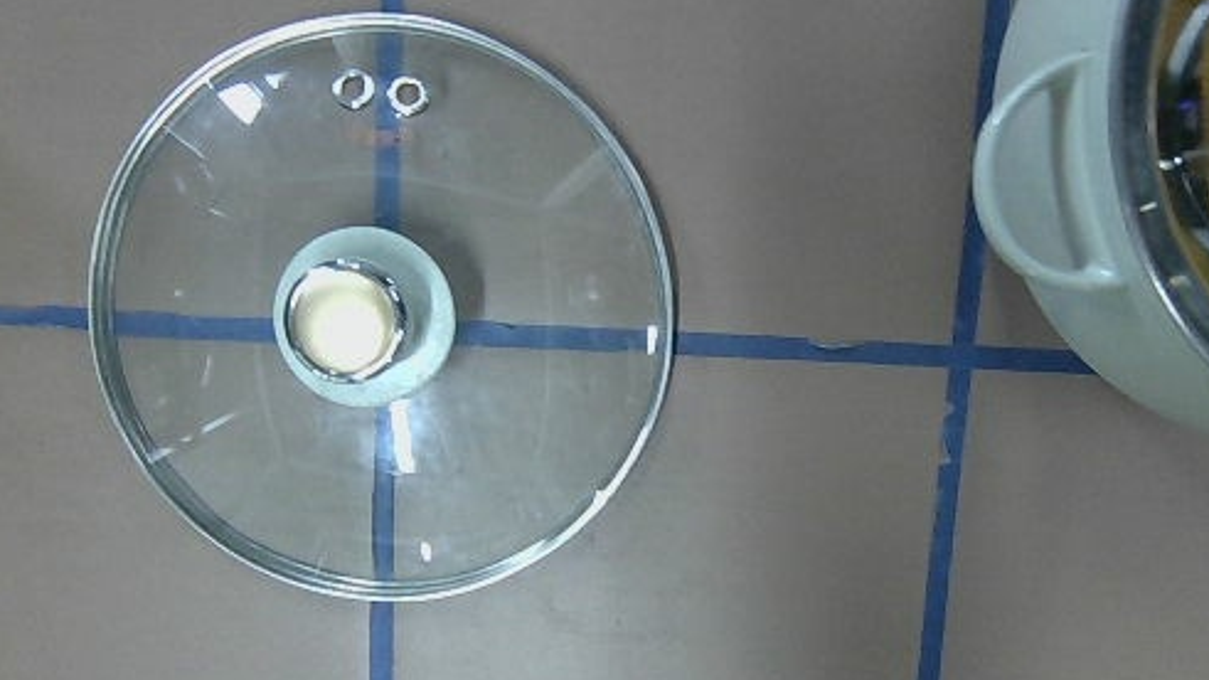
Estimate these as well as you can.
Q1. The lid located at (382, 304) narrower than 0.1 meters? Return a boolean.
A1. false

Q2. The lid stays where it is. Does the pot located at (1094, 195) need to be moved left or right to reach it?
A2. left

Q3. The pot located at (1094, 195) is the goal: which vertical direction on screen gets the lid there?
A3. up

